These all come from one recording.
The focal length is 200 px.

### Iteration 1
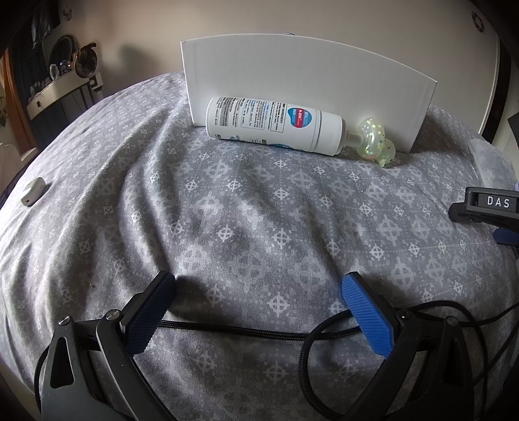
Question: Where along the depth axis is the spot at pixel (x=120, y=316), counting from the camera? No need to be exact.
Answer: 6 centimeters

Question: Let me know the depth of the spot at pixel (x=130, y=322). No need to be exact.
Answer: 6 centimeters

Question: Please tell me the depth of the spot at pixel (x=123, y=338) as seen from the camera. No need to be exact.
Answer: 5 centimeters

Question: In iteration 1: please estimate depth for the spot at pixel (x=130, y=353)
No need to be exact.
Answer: 5 centimeters


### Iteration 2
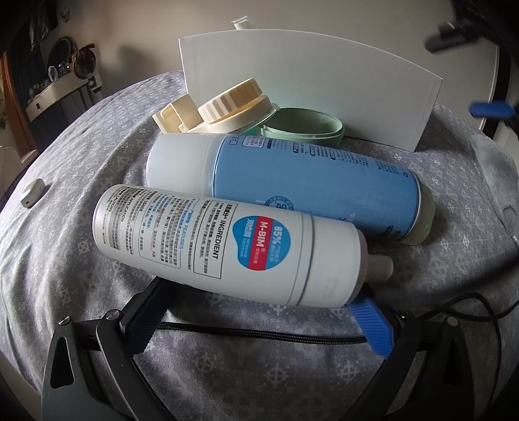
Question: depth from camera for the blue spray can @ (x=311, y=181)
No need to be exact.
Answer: 9 centimeters

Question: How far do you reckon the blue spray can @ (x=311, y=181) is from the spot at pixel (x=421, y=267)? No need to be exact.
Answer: 10 centimeters

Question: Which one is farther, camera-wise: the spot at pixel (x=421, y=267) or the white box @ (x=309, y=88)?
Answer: The white box @ (x=309, y=88)

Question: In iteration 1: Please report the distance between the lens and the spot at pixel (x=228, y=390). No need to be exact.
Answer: 9 centimeters

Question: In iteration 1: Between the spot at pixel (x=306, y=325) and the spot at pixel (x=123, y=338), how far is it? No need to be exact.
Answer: 11 centimeters

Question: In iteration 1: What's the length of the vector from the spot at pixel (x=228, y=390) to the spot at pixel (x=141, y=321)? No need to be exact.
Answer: 8 centimeters

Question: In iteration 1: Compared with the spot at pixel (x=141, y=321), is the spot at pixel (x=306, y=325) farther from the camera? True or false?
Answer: True

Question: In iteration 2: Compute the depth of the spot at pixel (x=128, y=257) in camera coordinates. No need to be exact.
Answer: 8 centimeters

